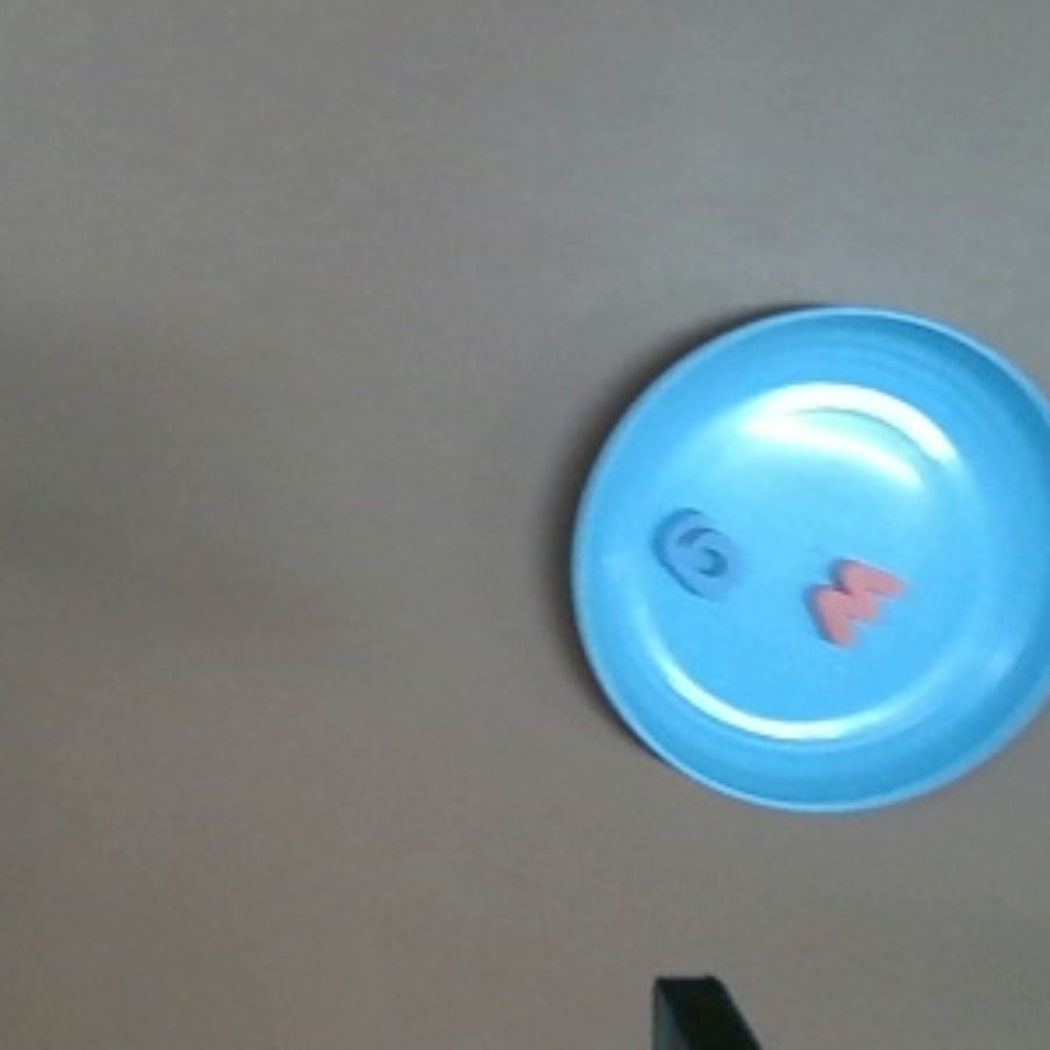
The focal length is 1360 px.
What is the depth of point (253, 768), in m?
0.562
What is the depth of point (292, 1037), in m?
0.582
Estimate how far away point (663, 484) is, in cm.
52.7
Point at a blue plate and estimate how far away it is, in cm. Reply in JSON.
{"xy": [834, 537], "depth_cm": 53.1}
